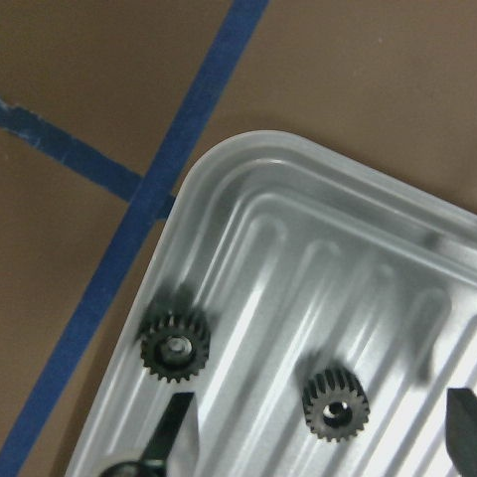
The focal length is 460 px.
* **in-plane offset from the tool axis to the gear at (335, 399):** right by 4 mm, up by 7 mm
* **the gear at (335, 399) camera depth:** 148 mm
